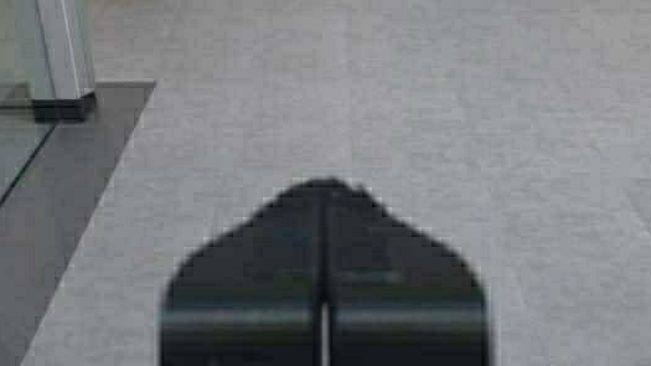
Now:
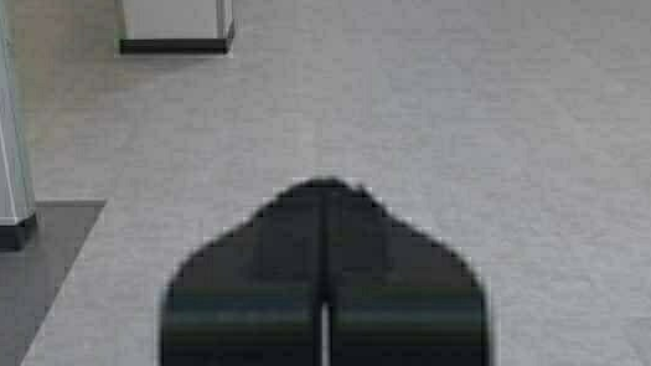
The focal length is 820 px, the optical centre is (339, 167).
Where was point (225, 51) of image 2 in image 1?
out of view
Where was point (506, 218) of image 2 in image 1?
[523, 97]
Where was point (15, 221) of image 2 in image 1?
[78, 96]
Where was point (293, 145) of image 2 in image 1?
[326, 34]
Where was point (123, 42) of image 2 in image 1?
out of view
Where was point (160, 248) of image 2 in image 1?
[208, 121]
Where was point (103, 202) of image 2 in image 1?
[153, 83]
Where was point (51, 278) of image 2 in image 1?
[112, 145]
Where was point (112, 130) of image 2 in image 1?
[157, 22]
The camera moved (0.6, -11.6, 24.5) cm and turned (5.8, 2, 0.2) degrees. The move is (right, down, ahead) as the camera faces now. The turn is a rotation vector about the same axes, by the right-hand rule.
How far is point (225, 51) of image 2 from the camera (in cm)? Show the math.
In image 1: out of view, so can't triangulate
Depth by eye ≈ 420.0 cm
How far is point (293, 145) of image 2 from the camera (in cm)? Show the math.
In image 1: (326, 34)
Lens distortion: small
Without the rotation = (326, 34) rotated by (-5.8, -2, -0.2) degrees = (297, 118)
Shift in y = 118 - 145 = -27 px
Pixels from centre = 118 - 167 = -49 px
Depth = (focal length · move down - pixels from centre · move ahead) / shift = (820 · (-11.6) - (-49) · 24.5) / (-27) = (-9512 - (-1200.5)) / (-27) = -8311.5 / (-27) = 307.8 cm
